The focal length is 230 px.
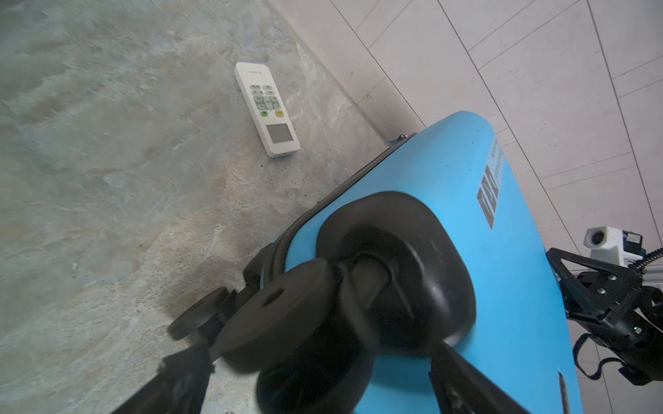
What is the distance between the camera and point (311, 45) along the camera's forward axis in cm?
46.6

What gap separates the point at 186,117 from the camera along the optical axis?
0.28 metres

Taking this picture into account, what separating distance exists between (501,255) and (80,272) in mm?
352

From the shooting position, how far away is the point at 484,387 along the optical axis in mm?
68

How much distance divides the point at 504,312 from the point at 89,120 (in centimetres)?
38.8

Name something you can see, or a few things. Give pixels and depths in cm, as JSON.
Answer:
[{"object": "white remote control", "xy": [266, 108], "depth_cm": 33.4}]

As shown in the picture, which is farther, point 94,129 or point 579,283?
point 579,283

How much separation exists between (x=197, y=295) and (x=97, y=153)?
0.522 feet

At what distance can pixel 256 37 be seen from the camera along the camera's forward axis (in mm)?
376

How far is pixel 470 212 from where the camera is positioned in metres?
0.16

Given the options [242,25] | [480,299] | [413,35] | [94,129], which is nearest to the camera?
[480,299]

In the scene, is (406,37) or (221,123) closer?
(221,123)

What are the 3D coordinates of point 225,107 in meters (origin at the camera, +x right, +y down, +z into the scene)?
(-0.130, -0.138, 0.312)

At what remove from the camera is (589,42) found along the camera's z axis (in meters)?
0.36

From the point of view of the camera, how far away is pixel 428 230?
0.12m

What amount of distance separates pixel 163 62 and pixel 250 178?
160 mm

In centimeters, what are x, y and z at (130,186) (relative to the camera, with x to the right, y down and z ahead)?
(-19.0, -2.9, 23.0)

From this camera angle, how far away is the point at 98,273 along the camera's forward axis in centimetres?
20.2
